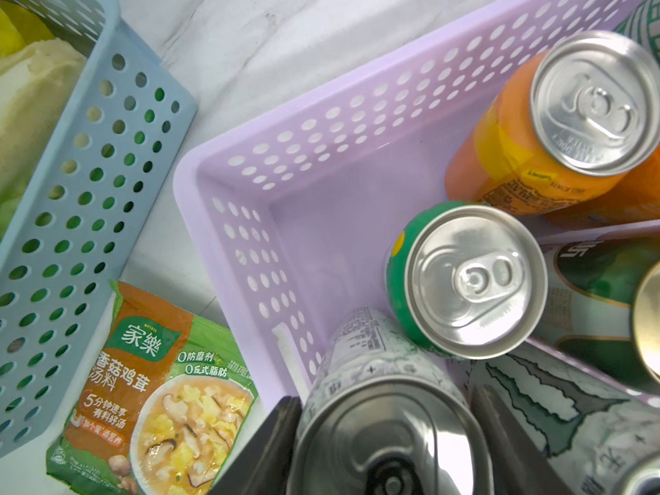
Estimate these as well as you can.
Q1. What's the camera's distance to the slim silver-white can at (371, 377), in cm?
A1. 7 centimetres or so.

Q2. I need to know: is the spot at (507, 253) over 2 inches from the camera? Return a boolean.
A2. true

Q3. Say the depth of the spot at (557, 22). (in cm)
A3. 15 centimetres, roughly.

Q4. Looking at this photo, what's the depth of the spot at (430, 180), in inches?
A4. Roughly 8 inches.

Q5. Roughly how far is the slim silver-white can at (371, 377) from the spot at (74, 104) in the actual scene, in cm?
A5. roughly 19 centimetres

